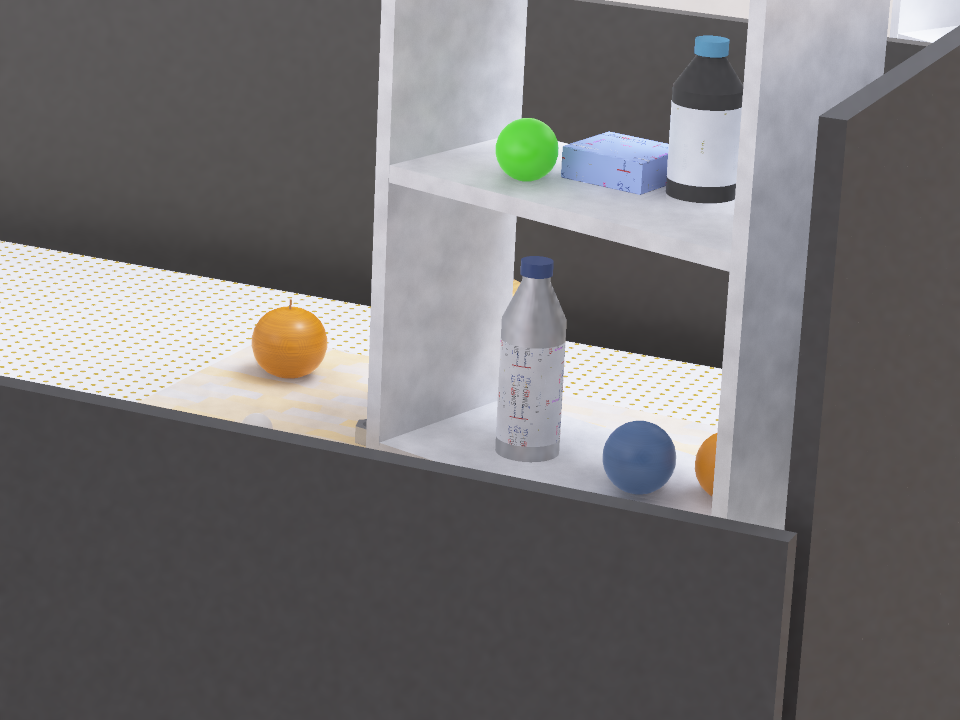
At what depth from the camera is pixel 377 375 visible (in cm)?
273.7

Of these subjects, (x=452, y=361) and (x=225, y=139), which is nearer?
(x=452, y=361)

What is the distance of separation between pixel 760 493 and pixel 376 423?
0.402 metres

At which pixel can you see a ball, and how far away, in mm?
(527,149), 2604 mm

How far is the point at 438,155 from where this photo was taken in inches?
106.81

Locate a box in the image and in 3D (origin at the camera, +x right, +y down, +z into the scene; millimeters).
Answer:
(617, 162), at (122, -176, 2617)

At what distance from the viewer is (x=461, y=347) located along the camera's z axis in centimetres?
281.9

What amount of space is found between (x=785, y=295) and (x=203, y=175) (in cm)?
103.5

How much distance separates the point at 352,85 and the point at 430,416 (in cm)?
56.6

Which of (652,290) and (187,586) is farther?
(652,290)

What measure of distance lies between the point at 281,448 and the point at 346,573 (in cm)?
10.4

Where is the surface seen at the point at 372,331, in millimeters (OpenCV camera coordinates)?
(-100, -26, 2729)

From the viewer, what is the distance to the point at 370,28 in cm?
320.8

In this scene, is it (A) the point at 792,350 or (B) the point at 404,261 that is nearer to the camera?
(A) the point at 792,350

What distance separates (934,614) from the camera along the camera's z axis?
2.476 metres

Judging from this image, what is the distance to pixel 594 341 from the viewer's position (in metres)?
3.200

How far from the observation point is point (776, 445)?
2545mm

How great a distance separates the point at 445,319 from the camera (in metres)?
2.789

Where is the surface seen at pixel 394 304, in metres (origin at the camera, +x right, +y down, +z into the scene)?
(-0.079, -0.051, 2.724)
